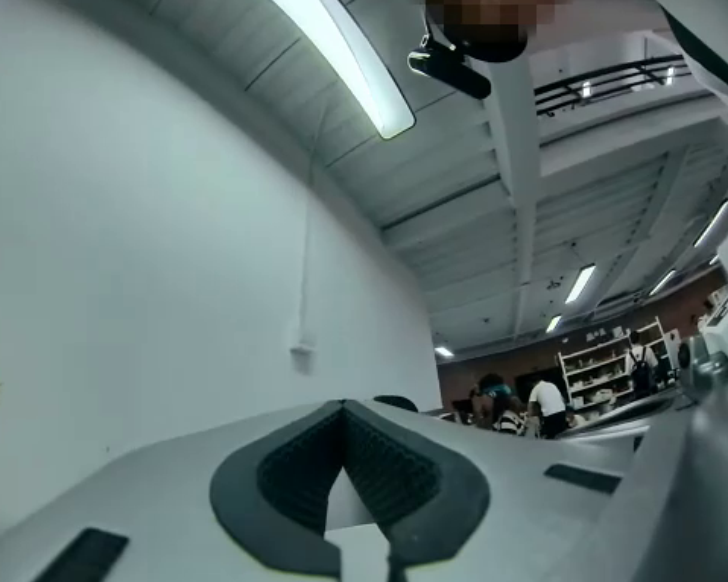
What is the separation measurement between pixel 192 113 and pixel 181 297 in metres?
0.726

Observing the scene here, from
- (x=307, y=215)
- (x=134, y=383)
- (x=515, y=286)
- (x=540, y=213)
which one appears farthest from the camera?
(x=515, y=286)

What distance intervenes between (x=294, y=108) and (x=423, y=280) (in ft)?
7.758

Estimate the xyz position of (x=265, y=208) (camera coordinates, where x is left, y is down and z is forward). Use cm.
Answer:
(38.6, -32.8, 82.6)

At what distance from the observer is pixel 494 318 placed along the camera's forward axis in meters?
3.890

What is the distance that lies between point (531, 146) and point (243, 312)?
1.779 metres

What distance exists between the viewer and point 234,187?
0.711m

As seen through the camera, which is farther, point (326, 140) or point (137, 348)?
point (326, 140)

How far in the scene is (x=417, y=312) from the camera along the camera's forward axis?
2292mm

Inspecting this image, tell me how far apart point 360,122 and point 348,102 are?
0.146 metres

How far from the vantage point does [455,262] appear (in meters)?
2.616

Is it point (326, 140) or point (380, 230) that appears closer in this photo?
point (326, 140)

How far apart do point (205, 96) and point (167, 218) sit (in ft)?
2.214

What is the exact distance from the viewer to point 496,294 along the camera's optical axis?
10.918 ft

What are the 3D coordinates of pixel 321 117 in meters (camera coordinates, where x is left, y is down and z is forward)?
(0.234, -1.039, 1.161)

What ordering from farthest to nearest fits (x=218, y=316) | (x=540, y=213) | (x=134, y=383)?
(x=540, y=213), (x=218, y=316), (x=134, y=383)

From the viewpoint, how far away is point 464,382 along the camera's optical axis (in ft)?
15.230

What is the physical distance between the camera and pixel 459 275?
2.882 meters

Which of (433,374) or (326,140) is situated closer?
(326,140)

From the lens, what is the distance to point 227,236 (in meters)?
0.637

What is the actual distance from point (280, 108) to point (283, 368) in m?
1.393

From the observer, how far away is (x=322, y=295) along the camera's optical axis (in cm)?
99.7

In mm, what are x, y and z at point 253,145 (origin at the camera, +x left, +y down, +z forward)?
(485, -662, 854)
